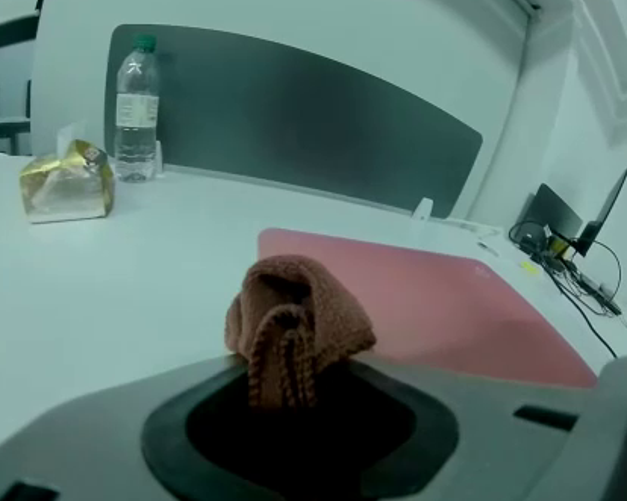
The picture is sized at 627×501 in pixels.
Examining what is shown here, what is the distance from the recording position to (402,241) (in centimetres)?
38.1

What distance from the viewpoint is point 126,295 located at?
0.135 m

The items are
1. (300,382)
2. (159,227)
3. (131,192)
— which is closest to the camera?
(300,382)

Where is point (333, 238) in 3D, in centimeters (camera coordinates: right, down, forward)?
(2.8, -1.7, 31.1)

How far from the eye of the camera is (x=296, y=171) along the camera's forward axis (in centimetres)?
41.8

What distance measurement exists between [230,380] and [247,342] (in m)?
0.019

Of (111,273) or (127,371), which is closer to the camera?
(127,371)

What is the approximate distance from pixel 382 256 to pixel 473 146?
42.6 centimetres

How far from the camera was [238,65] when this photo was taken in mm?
288

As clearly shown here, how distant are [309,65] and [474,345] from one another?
1.472 feet

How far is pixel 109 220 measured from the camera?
19.6 cm

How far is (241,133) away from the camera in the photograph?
0.354m

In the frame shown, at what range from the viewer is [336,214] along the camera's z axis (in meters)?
0.397

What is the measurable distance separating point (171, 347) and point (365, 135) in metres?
0.442

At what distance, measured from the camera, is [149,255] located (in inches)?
6.98

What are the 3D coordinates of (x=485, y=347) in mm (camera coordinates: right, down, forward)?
(177, 100, 197)

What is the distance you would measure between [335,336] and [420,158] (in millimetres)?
494

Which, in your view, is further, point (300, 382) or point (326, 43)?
point (326, 43)

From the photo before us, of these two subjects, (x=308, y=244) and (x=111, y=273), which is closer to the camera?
(x=111, y=273)

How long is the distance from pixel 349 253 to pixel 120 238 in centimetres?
25.7

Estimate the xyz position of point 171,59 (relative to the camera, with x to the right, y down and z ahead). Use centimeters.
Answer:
(-21.8, -30.1, 25.2)

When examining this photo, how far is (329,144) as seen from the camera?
40.1cm

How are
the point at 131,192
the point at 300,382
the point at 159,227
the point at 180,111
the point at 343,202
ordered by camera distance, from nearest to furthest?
the point at 300,382 < the point at 159,227 < the point at 131,192 < the point at 180,111 < the point at 343,202
